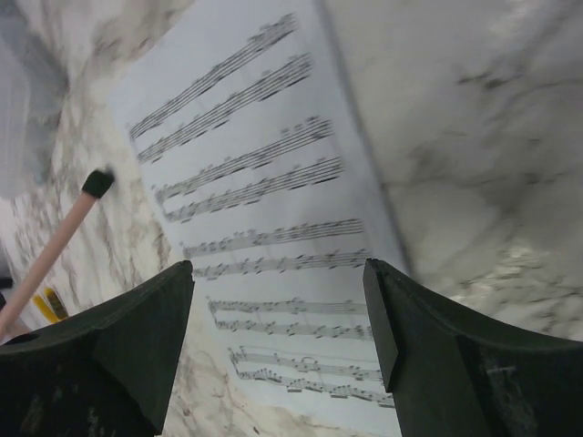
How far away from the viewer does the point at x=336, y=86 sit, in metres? Roughly 0.165 m.
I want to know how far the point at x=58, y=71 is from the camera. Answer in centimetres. Approximately 30.8 cm.
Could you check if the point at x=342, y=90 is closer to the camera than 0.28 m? Yes
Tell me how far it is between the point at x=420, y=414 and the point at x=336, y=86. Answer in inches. ~5.3 in
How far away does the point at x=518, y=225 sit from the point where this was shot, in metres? 0.147 m.
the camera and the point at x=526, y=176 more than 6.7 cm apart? Yes
